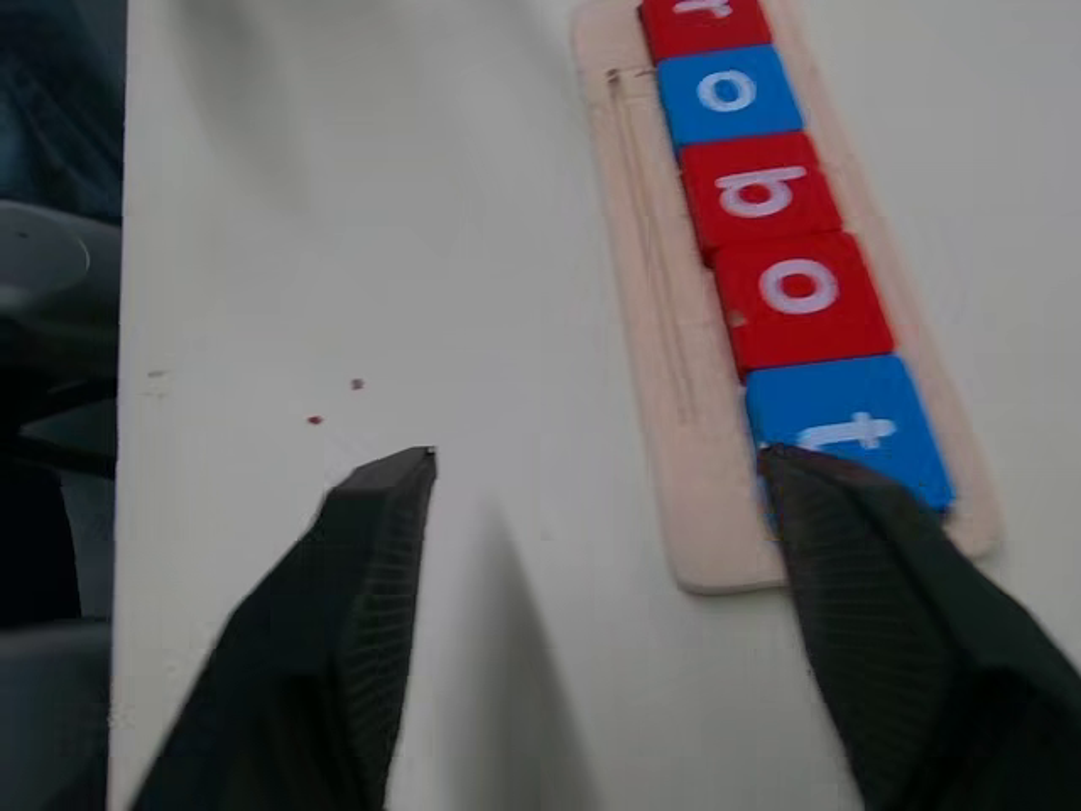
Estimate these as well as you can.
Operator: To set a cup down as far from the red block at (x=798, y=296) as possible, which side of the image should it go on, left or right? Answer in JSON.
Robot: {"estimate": "left"}
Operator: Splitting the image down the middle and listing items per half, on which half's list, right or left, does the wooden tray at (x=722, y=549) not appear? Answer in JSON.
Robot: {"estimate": "left"}
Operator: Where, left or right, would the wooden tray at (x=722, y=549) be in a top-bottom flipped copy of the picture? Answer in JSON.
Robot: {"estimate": "right"}
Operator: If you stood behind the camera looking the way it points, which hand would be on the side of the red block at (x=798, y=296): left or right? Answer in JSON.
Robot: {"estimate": "right"}
